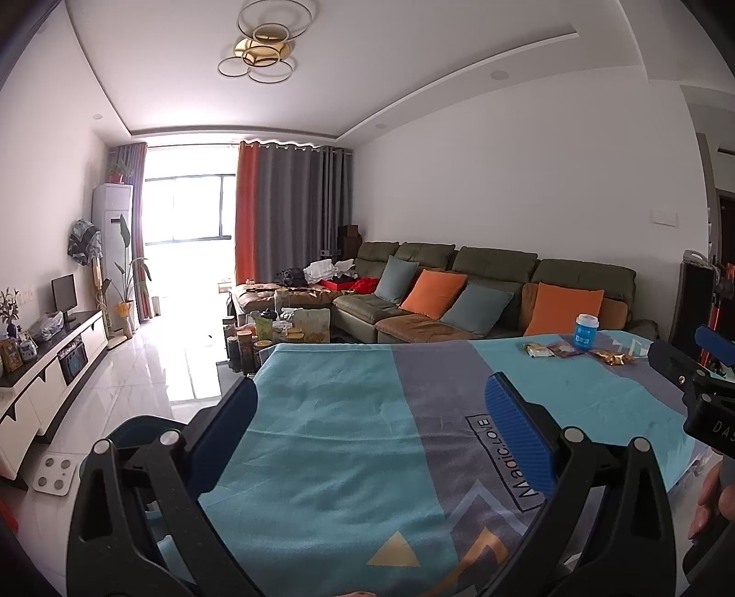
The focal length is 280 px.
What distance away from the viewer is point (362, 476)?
224 mm

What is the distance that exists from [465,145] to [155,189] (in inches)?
153.78

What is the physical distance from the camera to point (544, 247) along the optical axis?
1.717m

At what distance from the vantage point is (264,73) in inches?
66.65

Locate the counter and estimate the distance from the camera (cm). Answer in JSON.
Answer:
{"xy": [322, 413], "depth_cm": 32.5}

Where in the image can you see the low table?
(288, 337)

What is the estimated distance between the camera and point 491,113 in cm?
191.5

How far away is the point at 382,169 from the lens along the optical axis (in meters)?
3.368

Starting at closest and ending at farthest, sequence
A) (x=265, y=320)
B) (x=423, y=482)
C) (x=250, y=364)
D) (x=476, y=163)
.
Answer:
(x=423, y=482)
(x=250, y=364)
(x=265, y=320)
(x=476, y=163)

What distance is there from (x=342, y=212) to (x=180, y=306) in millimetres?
2819

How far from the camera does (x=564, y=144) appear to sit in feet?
4.714

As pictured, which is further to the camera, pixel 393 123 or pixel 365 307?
pixel 393 123

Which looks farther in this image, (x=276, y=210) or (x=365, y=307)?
(x=276, y=210)

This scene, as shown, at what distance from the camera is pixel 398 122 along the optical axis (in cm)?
284.7

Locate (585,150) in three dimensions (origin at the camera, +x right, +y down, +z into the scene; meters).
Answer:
(1.458, -0.992, 1.310)

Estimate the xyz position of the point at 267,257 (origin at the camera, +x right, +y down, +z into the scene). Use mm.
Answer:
(-1385, -522, 3608)

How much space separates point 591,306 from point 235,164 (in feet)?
13.304

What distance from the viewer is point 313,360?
1.544 ft

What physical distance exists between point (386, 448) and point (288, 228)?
3774 millimetres
